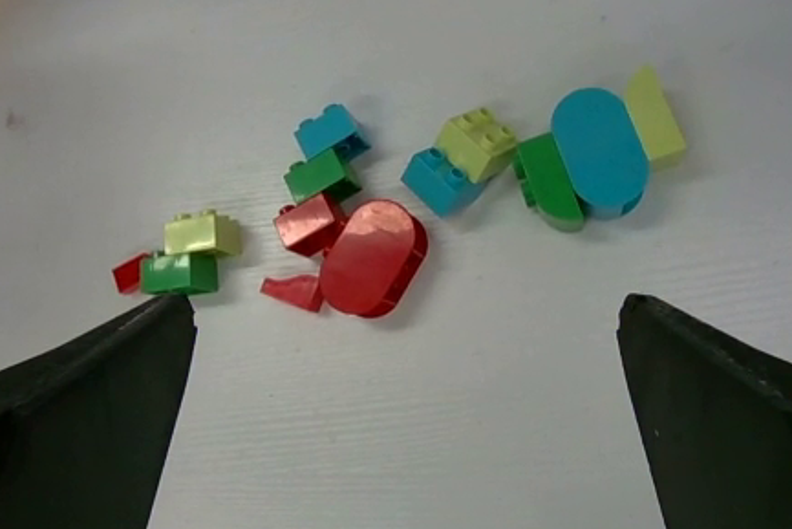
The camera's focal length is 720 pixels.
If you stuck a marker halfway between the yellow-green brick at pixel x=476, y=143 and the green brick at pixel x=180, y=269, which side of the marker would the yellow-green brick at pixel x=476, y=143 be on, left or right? right
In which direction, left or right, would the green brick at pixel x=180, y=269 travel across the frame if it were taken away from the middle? left
